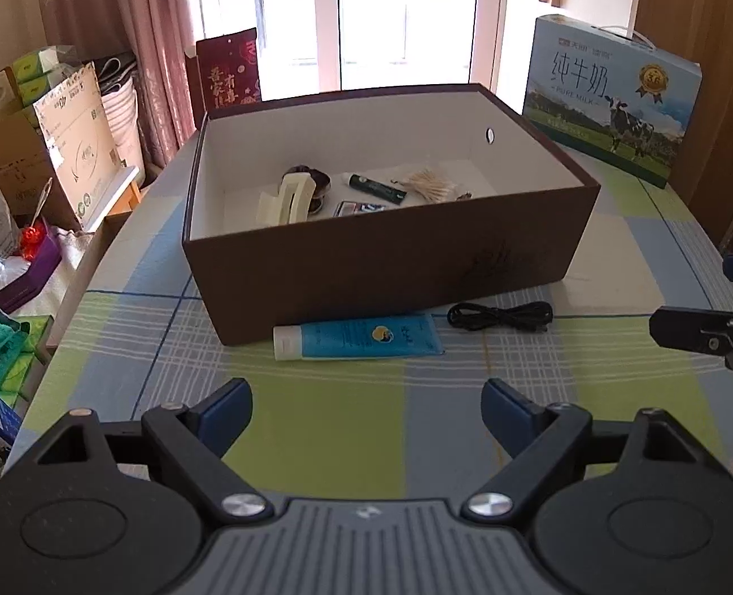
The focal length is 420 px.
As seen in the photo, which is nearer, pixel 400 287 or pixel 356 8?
pixel 400 287

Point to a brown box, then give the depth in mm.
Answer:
(376, 273), 329 mm

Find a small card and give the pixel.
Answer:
(356, 208)

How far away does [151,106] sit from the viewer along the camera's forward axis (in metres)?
1.361

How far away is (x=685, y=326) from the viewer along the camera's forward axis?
0.474 feet

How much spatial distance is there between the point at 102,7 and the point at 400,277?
175.0 cm

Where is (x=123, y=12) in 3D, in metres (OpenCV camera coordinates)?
(-0.906, -1.044, 1.095)

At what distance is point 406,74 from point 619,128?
1303mm

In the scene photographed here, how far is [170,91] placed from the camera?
4.499 ft

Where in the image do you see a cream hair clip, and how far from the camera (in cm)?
(286, 200), 43.0 cm

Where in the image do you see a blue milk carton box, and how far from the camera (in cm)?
(610, 95), 50.9 cm

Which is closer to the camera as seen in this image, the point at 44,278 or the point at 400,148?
the point at 400,148

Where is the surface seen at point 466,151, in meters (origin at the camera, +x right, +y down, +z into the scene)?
(0.138, -0.203, 0.548)

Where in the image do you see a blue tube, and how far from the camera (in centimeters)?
(356, 338), 34.7 centimeters

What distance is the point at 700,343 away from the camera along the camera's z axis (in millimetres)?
136

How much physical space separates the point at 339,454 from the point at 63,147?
1.130 meters

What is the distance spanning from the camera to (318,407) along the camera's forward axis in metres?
0.318

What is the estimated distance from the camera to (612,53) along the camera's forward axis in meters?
0.466

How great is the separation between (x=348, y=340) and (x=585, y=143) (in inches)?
20.89

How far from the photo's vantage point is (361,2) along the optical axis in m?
1.390

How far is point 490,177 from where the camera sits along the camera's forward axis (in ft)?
1.691

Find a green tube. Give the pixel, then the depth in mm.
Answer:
(376,188), 497 mm

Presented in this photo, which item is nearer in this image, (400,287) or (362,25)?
(400,287)
